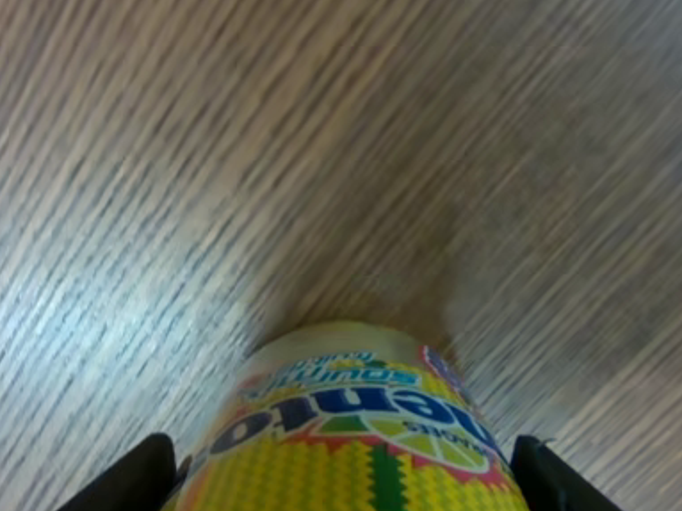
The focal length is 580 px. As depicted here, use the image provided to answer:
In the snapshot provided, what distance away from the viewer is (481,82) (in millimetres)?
109

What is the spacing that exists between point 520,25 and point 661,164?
0.039 metres

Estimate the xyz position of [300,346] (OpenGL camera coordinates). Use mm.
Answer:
(-7, -17, -106)

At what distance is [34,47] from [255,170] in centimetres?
4.9

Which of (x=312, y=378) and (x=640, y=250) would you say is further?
(x=640, y=250)

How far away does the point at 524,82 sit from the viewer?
10.9 centimetres

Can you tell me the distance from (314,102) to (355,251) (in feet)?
0.102

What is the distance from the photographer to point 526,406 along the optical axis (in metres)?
0.130

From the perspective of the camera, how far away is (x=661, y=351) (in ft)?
0.408

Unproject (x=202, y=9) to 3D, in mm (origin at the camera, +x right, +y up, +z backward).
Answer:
(-26, 46, -108)

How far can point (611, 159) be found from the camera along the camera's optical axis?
0.112 m

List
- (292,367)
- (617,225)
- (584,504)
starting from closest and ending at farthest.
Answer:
1. (584,504)
2. (292,367)
3. (617,225)

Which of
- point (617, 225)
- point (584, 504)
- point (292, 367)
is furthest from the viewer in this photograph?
point (617, 225)

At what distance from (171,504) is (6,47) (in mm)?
93

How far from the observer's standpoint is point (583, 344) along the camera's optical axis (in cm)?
12.5

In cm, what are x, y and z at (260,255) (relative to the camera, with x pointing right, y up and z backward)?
(-1.7, 0.0, -12.1)

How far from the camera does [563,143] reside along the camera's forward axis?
0.112m

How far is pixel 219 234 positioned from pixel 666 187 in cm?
9.1

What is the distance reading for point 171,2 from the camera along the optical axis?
0.355ft

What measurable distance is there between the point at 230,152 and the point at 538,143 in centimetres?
6.1

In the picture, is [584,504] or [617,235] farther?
[617,235]

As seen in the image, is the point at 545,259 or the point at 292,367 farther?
the point at 545,259

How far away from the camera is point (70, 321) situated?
12.7 centimetres
